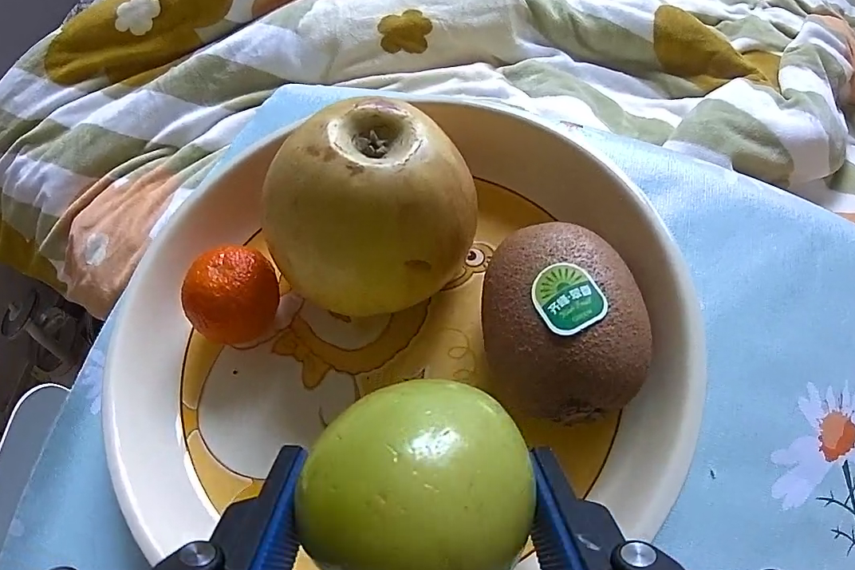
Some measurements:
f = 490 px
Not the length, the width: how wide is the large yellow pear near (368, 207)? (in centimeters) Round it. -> ~7 cm
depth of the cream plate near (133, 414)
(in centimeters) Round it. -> ~15 cm
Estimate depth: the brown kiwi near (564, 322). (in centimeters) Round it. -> ~12 cm
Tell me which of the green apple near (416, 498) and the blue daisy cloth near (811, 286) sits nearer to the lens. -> The green apple
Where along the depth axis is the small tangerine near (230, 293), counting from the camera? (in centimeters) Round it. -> ~16 cm
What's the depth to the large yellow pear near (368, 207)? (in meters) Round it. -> ~0.13 m
